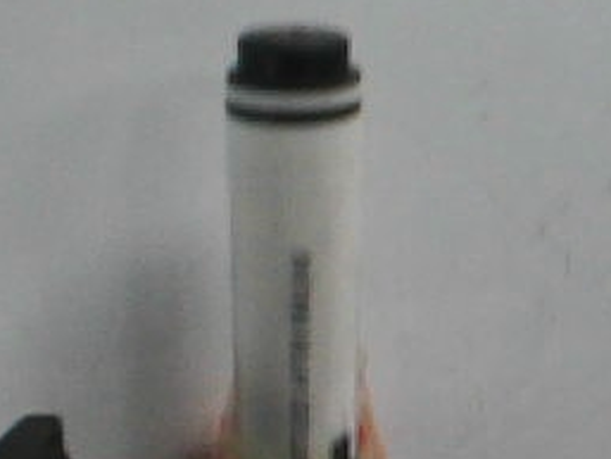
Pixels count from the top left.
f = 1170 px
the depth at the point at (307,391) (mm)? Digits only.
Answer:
134
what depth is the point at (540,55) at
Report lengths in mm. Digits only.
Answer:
157
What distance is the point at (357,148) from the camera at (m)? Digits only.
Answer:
0.139
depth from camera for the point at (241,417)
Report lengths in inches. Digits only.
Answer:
5.4
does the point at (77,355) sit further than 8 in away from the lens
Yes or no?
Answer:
No
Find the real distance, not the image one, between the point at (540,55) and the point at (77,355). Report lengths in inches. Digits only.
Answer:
2.9
